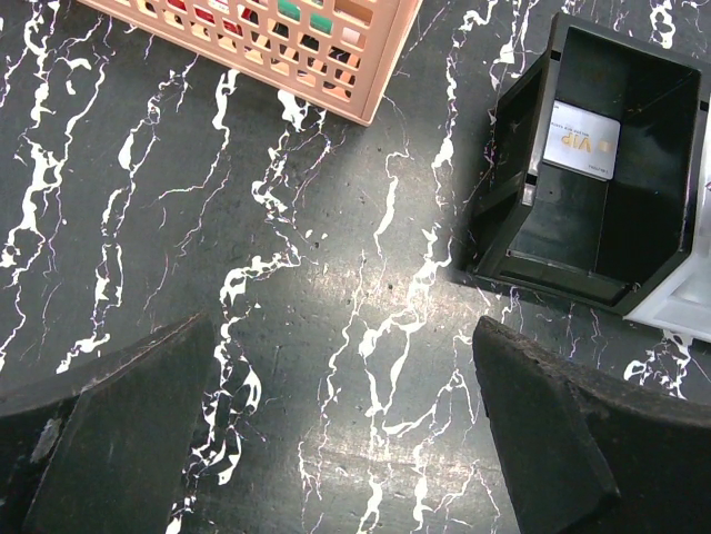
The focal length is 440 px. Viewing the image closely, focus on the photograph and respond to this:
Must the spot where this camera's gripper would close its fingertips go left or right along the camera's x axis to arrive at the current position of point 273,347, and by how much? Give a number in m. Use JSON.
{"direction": "left", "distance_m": 0.051}

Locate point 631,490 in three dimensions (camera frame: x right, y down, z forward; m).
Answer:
(0.043, 0.034, 0.066)

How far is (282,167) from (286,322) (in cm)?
11.6

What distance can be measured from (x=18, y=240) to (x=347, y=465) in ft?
0.915

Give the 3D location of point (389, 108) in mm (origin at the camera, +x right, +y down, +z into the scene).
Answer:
(33, -129, 347)

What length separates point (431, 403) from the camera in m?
0.320

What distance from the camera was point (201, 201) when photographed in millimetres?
319

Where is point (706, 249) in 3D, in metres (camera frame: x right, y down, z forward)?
(0.228, -0.013, 0.274)

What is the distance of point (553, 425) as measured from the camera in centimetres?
9.0

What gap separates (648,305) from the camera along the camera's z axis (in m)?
0.309

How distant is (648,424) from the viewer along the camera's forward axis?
0.062 metres

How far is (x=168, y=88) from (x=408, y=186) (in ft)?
0.648

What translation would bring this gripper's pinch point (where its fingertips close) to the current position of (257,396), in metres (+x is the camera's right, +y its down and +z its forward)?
(-0.062, 0.070, 0.157)

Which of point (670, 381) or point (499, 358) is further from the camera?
point (670, 381)

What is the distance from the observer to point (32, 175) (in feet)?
1.008

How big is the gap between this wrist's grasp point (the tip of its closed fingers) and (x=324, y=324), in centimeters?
17.1

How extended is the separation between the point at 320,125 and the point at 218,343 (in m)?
0.181

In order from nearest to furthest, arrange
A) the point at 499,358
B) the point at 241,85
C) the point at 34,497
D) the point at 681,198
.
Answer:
the point at 34,497, the point at 499,358, the point at 681,198, the point at 241,85

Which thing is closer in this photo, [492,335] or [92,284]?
[492,335]

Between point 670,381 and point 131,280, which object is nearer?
point 131,280

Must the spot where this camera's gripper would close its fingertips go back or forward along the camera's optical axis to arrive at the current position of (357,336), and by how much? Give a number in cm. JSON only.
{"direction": "forward", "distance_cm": 17.1}

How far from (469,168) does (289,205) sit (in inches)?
5.78

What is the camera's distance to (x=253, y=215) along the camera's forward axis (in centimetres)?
32.3

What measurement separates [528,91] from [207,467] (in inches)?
13.58

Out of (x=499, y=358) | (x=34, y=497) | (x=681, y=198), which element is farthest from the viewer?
(x=681, y=198)

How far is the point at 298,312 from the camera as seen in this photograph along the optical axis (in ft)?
1.041

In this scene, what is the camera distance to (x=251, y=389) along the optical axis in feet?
1.004
